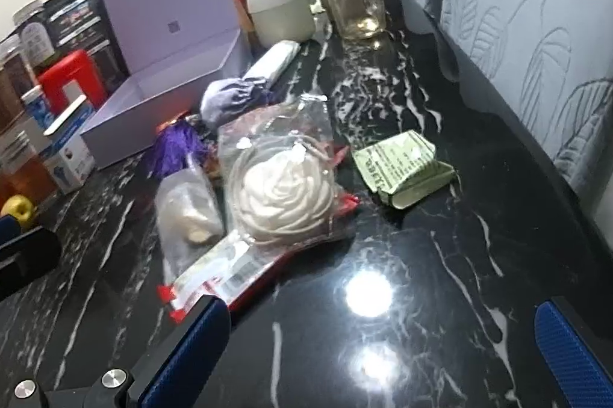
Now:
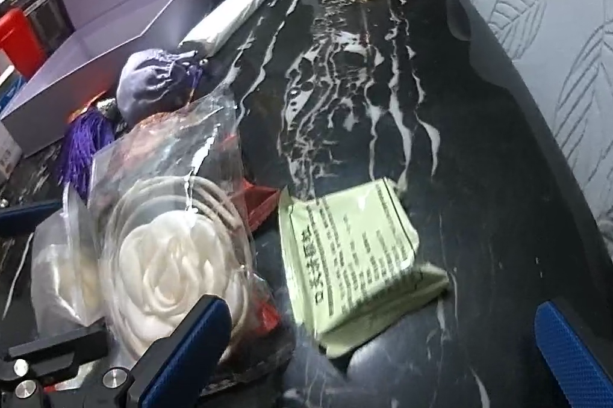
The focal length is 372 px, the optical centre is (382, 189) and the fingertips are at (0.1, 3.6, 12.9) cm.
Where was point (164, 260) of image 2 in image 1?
[282, 174]
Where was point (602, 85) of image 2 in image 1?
[545, 78]
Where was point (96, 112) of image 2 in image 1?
[184, 122]
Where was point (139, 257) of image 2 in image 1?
[262, 175]
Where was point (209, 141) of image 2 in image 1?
[304, 118]
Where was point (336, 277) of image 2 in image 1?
[391, 174]
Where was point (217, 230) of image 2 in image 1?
[316, 160]
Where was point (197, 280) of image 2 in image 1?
[303, 184]
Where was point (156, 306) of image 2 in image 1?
[273, 198]
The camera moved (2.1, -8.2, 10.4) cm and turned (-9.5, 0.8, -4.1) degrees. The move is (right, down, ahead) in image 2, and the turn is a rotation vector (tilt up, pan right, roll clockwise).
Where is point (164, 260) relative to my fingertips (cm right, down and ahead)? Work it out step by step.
Same point in image 1: (282, 174)
Lens distortion: too large to triangulate
Estimated depth ≈ 12.0 cm
Right of the camera ≈ -8.2 cm
Down from the camera ≈ 2.7 cm
Offset = (right, down, depth) - fingertips = (-8.2, 2.7, 12.0) - (0.1, 3.6, 12.9) = (-8.3, -0.9, -0.9) cm
Would the fingertips close on that exact spot? no
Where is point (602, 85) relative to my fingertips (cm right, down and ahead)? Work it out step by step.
Same point in image 1: (545, 78)
Lens distortion: noticeable, but triangulation still works here
With the camera's turn undone = (545, 78) rotated by (9.5, -0.8, 4.1) degrees = (559, 21)
Disparity in y = 21 - 85 = -64 px
Pixels from centre = 21 - 189 = -168 px
Depth = (focal length * move down - pixels from centre * move ahead) / disparity = (372 * (-8.2) - (-168) * 10.4) / (-64) = (-3050.4 - (-1747.2)) / (-64) = -1303.2 / (-64) = 20.4 cm
Right of the camera ≈ 14.3 cm
Down from the camera ≈ -6.7 cm
Offset = (right, down, depth) - fingertips = (14.3, -6.7, 20.4) - (0.1, 3.6, 12.9) = (14.2, -10.3, 7.5) cm
Would the fingertips close on that exact spot? no
